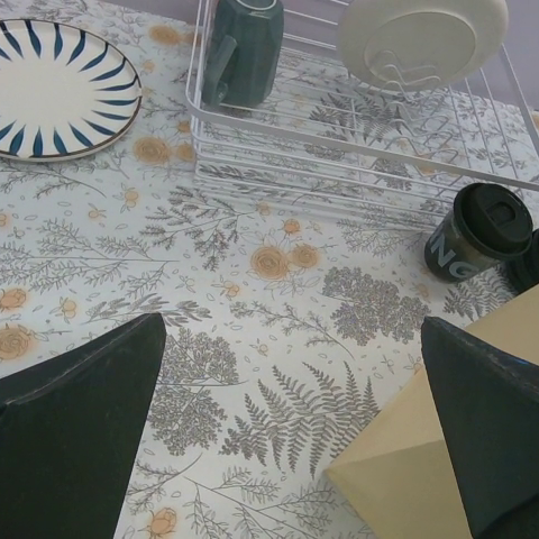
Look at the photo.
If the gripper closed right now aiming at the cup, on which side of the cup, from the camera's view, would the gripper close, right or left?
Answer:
Right.
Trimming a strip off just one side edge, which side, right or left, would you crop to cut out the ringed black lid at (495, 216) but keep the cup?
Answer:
Right.
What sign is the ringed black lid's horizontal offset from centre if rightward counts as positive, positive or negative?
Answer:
Positive.
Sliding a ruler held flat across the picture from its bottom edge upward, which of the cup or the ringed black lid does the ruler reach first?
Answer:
The ringed black lid.
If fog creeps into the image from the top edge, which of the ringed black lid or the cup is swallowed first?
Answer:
The cup.
